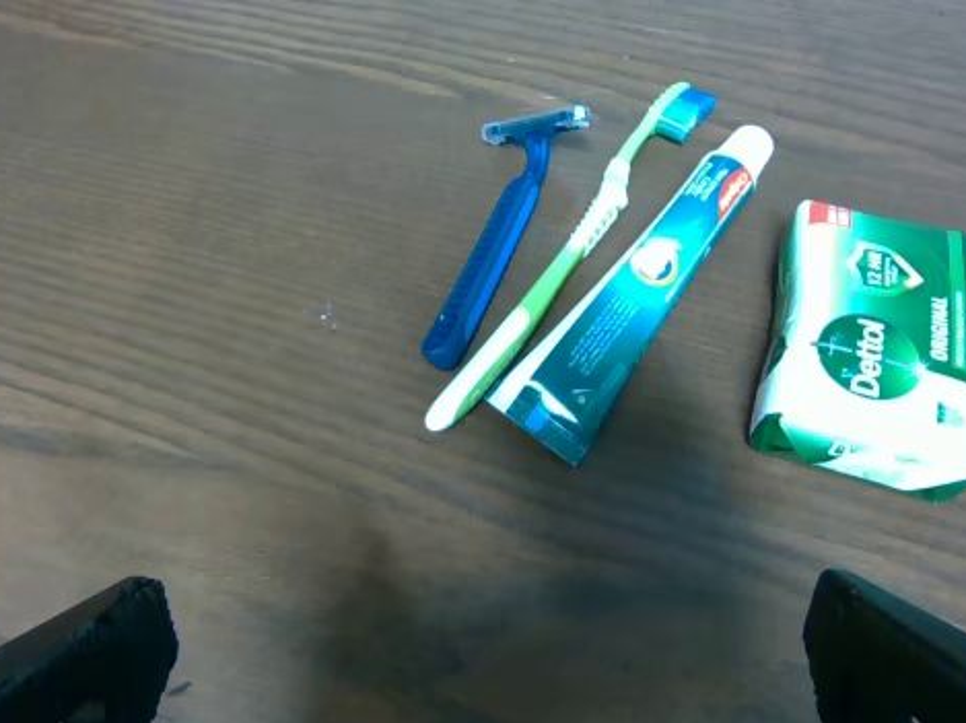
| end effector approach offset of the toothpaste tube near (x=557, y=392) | 0.105 m |
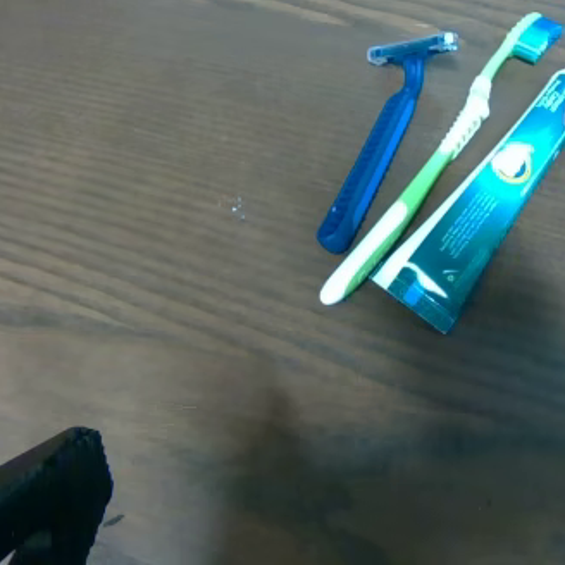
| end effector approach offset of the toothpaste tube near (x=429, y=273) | 0.105 m |
